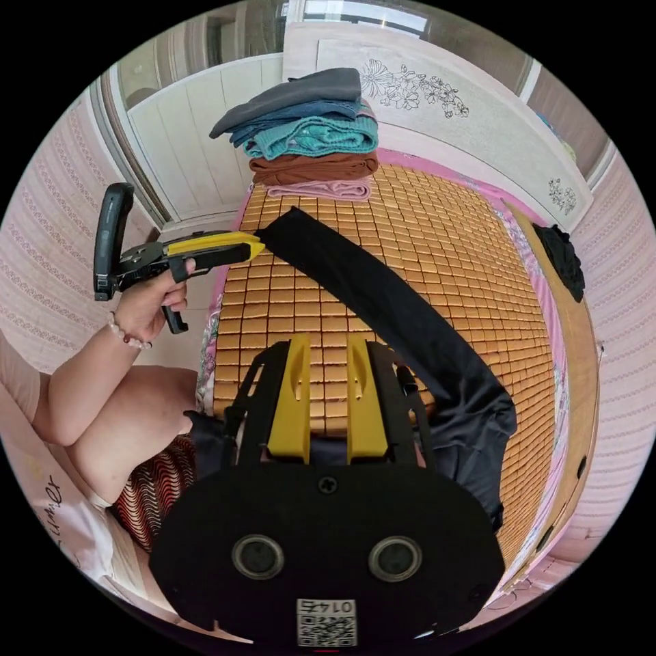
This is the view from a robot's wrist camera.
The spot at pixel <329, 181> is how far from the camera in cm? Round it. Looks like 34cm.
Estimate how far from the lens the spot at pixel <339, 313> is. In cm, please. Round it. Roughly 29cm.
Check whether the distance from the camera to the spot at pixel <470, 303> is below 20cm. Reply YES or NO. NO
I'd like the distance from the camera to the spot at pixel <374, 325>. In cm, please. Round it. Estimated at 28cm.
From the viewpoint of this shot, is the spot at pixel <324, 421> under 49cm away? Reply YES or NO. YES
